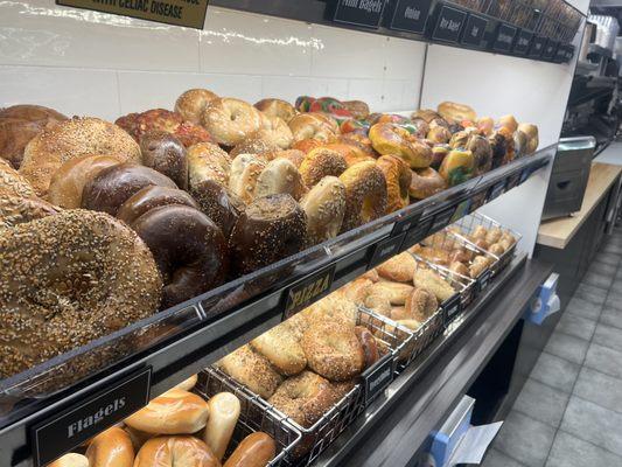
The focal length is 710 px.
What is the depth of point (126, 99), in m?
2.49
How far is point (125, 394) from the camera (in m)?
1.19
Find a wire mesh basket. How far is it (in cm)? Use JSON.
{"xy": [487, 227], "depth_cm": 366.3}
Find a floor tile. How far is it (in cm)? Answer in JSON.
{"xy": [542, 403], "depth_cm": 387.1}
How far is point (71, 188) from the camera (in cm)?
139.7
